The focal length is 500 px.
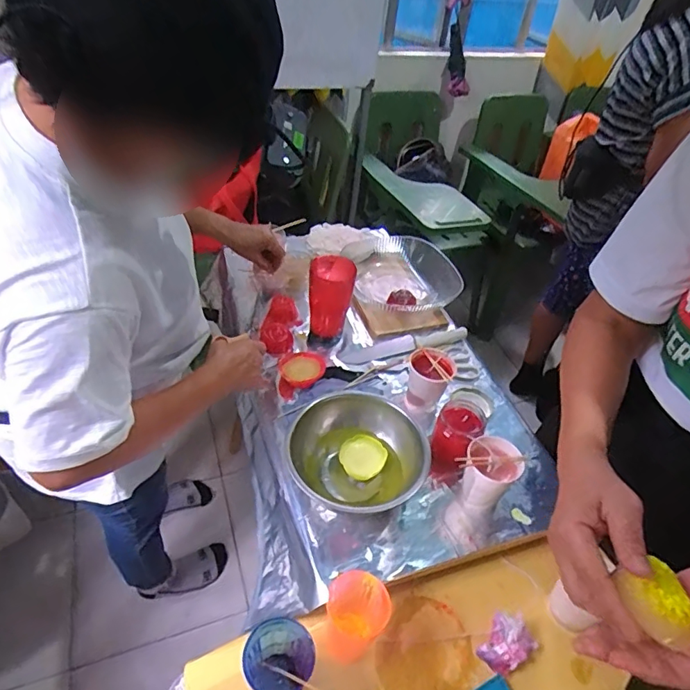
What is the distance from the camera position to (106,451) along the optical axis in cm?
54.1

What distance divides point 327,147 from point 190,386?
119.4cm

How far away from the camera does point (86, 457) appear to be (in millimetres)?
531

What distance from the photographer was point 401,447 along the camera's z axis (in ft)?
2.334

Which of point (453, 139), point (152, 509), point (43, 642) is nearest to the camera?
point (152, 509)

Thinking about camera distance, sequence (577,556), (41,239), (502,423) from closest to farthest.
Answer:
(577,556) < (41,239) < (502,423)

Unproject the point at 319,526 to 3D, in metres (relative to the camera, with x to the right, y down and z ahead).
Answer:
(-0.033, 0.238, 0.650)

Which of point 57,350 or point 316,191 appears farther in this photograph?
point 316,191

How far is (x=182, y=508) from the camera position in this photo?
1381 millimetres

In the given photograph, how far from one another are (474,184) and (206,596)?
170.7cm

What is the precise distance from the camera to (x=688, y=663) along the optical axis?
0.358 metres

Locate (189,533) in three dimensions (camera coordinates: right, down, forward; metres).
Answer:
(-0.419, 0.506, 1.330)

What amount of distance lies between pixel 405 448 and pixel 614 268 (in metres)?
0.353

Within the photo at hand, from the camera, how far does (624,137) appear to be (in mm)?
1101

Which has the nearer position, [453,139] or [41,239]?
[41,239]

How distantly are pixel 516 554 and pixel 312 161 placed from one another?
132.7cm

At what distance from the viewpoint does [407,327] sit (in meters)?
0.942

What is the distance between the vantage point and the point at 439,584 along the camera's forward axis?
65.7cm

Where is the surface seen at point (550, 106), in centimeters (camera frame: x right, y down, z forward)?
(77.7, -90.0, 186.8)

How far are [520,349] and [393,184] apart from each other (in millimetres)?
824

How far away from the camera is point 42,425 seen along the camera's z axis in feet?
1.647

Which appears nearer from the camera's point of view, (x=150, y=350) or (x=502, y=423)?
(x=150, y=350)

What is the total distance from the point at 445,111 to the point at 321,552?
1.622 m
